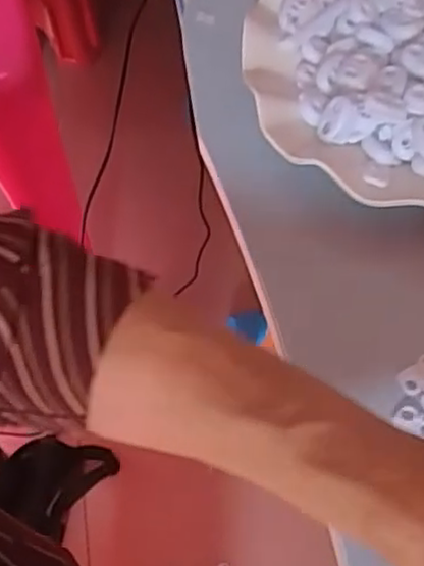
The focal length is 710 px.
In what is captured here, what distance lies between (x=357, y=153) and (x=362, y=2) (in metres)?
0.086

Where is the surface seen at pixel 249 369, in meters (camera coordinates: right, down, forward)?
(0.013, 0.030, 0.239)

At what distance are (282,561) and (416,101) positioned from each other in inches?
28.68

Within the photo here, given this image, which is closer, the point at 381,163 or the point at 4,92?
the point at 381,163

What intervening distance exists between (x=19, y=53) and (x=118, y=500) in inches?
24.19

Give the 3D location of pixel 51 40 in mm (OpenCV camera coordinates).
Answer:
(-306, -460, 1496)

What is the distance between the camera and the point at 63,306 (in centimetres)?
27.9

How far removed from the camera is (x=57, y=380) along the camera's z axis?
270 millimetres

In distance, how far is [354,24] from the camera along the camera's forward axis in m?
0.371

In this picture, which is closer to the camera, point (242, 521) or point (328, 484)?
point (328, 484)

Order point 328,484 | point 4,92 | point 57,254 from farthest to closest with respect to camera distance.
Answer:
point 4,92, point 57,254, point 328,484

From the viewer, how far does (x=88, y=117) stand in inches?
59.10

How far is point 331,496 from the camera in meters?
0.208

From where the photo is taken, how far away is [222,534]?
0.939 m

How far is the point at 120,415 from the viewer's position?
270 mm

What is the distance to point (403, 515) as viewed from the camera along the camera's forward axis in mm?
192

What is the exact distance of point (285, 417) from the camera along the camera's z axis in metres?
0.222

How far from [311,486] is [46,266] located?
135 mm

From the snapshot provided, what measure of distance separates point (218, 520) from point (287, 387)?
2.535ft

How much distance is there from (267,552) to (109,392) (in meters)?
0.735

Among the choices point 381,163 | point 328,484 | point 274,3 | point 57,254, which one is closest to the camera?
point 328,484

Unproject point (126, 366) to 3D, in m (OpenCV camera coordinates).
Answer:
(-0.030, 0.030, 0.255)
